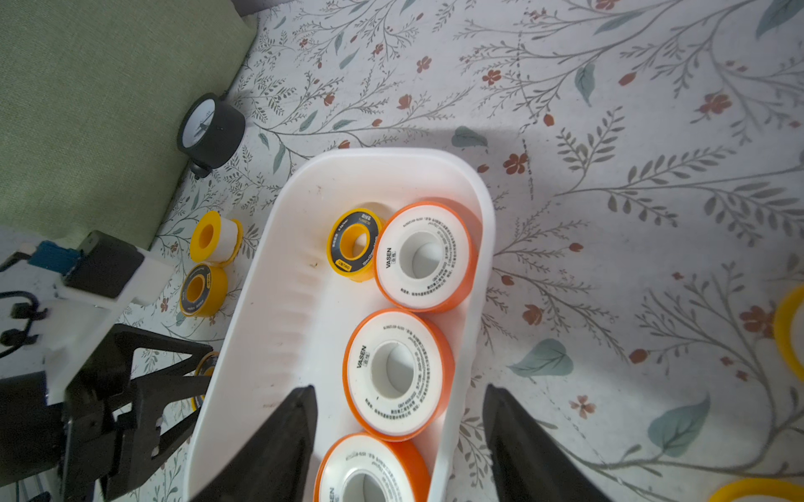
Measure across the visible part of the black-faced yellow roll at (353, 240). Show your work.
Real size ≈ 5.4 cm
Opposite edges: (347, 276), (360, 207)
Size in the image = √((360 − 347)² + (276 − 207)²) = 70 px
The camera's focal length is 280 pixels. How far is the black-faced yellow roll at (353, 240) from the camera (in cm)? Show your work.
Depth = focal length × real size / size in the image = 280 × 5.4 / 70 = 21.6 cm
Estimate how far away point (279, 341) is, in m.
0.227
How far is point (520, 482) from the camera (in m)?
0.076
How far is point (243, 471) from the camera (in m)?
0.062
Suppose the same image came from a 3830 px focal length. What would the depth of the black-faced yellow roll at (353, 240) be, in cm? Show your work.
Depth = focal length × real size / size in the image = 3830 × 5.4 / 70 = 295.5 cm
